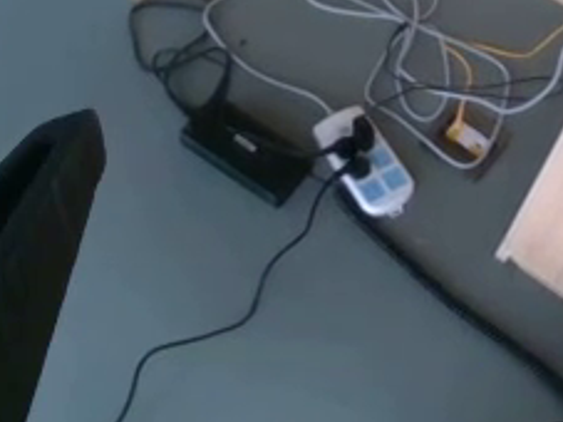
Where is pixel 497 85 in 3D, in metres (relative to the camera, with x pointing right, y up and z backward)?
(0.331, 0.191, -1.244)

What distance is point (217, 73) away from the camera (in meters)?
1.27

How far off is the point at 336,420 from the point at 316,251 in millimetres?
230

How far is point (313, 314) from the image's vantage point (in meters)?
1.12

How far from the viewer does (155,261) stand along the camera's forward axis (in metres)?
1.16

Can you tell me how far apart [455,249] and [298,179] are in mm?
241

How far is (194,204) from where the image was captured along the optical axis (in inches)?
46.93

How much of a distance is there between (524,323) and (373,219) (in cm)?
25.2

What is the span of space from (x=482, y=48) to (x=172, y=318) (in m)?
0.62

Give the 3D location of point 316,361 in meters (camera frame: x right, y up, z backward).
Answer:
(0.048, -0.195, -1.098)

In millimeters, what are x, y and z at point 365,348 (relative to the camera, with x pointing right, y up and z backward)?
(113, -181, -1105)

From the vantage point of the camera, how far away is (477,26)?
4.222 feet

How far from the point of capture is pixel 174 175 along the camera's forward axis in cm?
121.1

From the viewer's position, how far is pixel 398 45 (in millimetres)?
1273

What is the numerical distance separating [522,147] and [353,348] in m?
0.39

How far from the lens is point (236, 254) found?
116.0cm

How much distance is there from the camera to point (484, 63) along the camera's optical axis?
125.9cm

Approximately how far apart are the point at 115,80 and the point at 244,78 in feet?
0.64
